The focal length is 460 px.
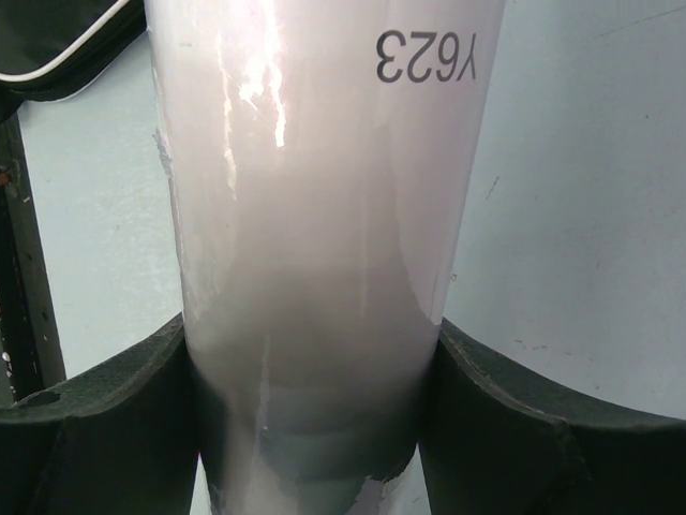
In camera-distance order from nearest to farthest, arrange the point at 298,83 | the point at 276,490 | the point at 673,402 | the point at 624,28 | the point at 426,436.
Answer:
the point at 298,83 → the point at 276,490 → the point at 426,436 → the point at 624,28 → the point at 673,402

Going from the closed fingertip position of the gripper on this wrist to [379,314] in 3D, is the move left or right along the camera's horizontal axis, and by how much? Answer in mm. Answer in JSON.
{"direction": "right", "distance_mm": 17}

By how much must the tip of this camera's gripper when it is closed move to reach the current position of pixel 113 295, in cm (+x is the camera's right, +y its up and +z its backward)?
(-13.2, -0.7, -12.8)

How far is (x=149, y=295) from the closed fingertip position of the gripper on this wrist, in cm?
16.9

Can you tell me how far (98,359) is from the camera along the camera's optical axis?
0.921 feet

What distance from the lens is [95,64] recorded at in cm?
25.1

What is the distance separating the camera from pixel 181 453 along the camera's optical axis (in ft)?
0.345

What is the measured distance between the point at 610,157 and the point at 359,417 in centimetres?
26.1

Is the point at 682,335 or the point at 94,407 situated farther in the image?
the point at 682,335

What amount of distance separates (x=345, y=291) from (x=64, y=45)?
0.797ft

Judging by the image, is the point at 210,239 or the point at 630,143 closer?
the point at 210,239

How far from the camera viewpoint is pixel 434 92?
70mm

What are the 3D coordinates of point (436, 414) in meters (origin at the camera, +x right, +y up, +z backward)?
(0.022, -0.037, -0.111)

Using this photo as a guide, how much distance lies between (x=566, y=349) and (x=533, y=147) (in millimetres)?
125

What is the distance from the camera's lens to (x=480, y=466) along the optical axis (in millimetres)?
85

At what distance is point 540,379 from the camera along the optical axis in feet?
0.287

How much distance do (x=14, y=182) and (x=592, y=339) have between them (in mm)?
374

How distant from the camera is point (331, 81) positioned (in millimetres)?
63

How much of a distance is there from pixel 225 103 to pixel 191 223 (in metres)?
0.022

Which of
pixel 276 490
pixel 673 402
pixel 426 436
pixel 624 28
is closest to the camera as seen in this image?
pixel 276 490

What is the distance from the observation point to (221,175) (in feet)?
0.232

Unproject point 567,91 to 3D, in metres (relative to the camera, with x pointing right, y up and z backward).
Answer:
(0.131, 0.097, -0.277)

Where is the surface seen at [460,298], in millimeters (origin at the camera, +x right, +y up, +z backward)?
(71, -25, -286)

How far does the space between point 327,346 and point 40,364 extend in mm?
283

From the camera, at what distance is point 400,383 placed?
0.314ft

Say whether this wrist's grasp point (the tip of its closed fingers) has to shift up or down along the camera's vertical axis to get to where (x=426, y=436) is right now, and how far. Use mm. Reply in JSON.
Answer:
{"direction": "down", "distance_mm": 30}

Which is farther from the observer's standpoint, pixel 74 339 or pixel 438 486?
pixel 74 339
